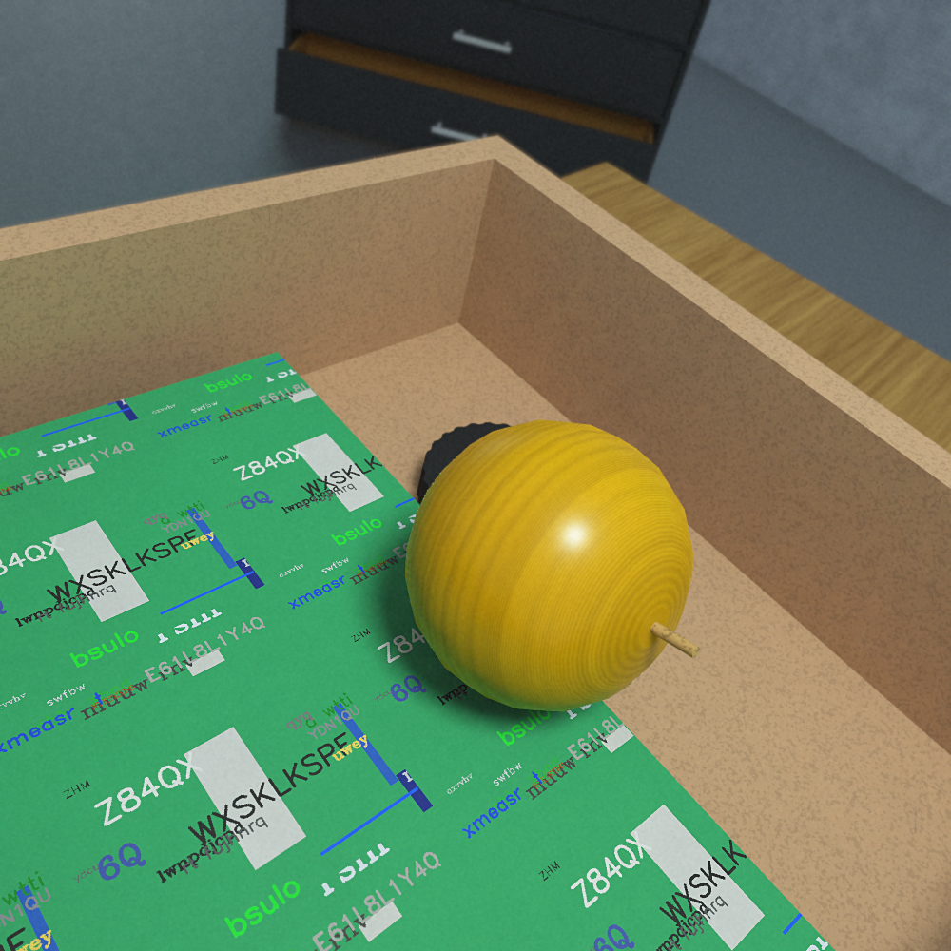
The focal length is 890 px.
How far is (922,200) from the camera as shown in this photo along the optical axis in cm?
216.9

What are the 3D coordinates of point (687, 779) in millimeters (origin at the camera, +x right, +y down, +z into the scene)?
(57, 82, 241)

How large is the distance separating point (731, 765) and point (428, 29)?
69.88 inches

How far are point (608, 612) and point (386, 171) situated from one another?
18.7 cm

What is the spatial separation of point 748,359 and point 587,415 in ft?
0.246

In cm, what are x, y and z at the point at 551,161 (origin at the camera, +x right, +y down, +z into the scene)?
(15.0, -62.5, 177.6)

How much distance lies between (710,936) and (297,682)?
0.102 meters

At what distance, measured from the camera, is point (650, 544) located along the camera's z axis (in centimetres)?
17.4

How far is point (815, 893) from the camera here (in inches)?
8.86

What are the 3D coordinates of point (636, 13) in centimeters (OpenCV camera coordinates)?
(30.1, -86.1, 166.6)

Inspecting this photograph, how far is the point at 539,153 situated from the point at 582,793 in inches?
67.98

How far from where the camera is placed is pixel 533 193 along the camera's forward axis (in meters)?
0.310

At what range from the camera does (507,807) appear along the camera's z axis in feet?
0.626

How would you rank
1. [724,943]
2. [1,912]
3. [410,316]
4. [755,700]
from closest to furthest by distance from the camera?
1. [1,912]
2. [724,943]
3. [755,700]
4. [410,316]

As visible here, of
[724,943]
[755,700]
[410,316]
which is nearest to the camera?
[724,943]

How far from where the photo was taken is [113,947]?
158mm

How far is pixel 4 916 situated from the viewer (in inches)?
6.24

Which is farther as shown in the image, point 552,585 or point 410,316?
point 410,316

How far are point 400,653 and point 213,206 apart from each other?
142 millimetres

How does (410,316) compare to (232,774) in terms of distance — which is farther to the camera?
(410,316)

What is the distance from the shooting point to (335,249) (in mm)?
296

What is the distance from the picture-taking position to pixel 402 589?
22.6 cm
